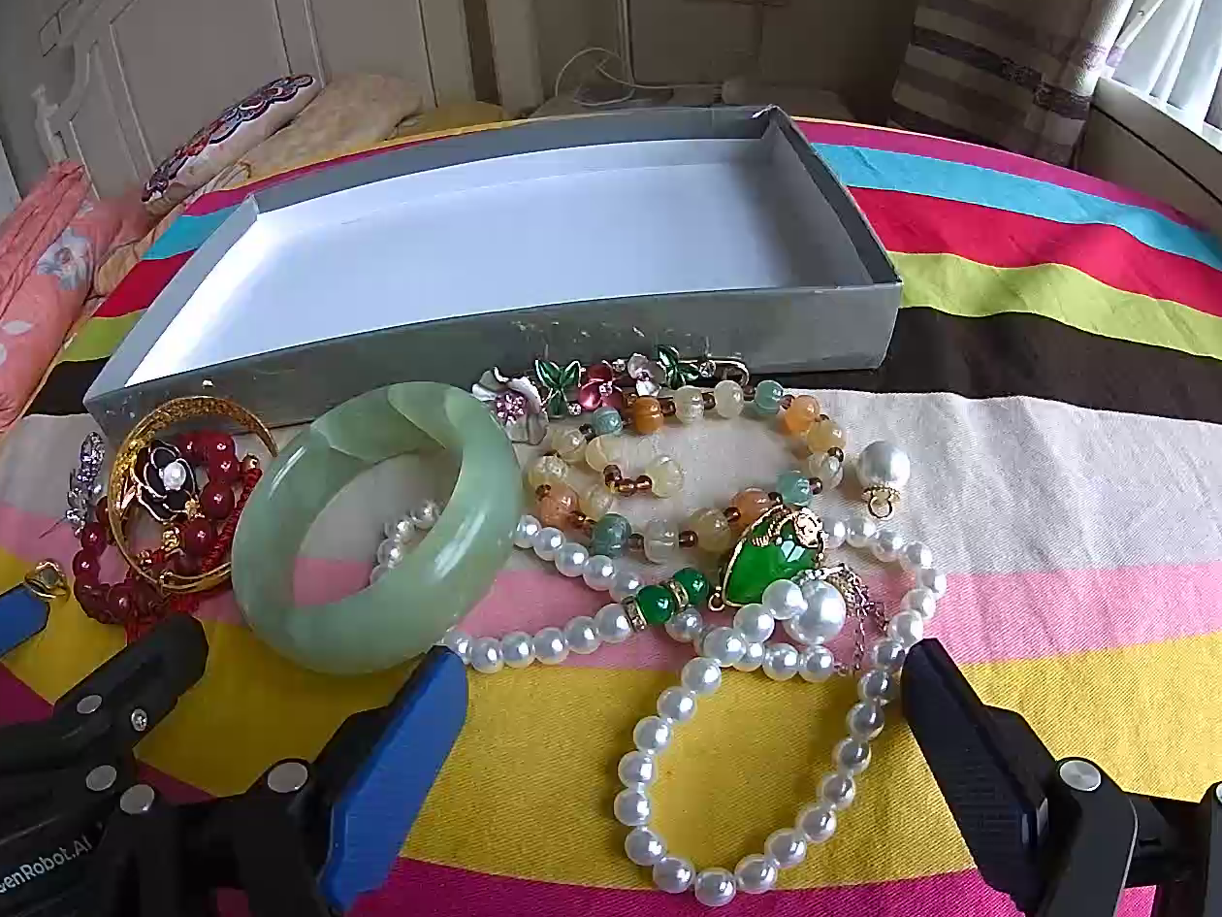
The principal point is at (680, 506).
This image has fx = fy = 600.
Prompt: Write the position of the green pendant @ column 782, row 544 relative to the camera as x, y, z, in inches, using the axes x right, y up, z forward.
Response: (0.8, -0.4, 4.9)

